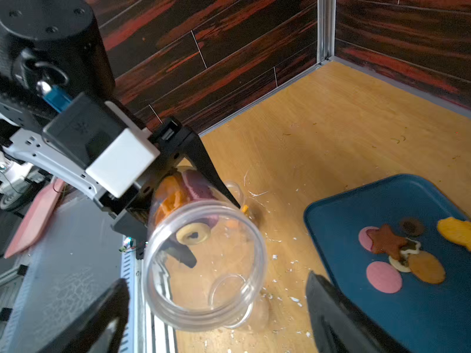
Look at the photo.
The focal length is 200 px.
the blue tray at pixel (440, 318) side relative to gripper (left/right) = Right.
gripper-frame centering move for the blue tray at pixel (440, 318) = 0.298 m to the right, 0.189 m down.
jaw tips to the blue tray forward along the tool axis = 0.095 m.
